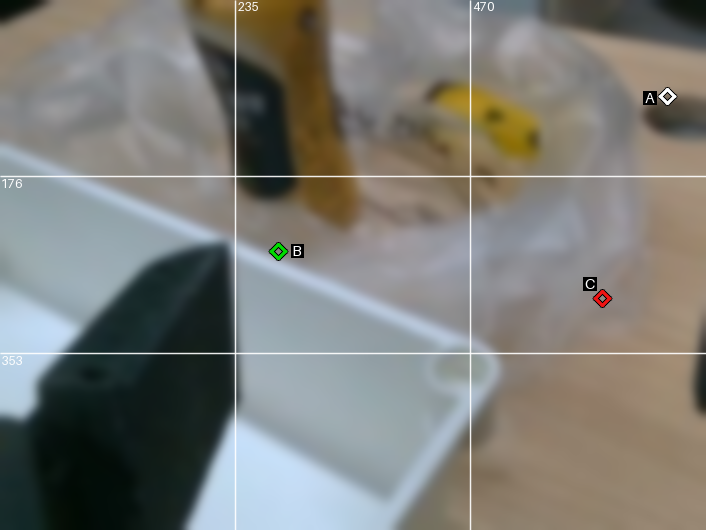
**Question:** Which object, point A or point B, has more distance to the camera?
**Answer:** Point A.

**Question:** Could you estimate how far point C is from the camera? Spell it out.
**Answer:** Twenty-nine centimetres.

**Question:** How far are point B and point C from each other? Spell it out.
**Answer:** Fourteen centimetres.

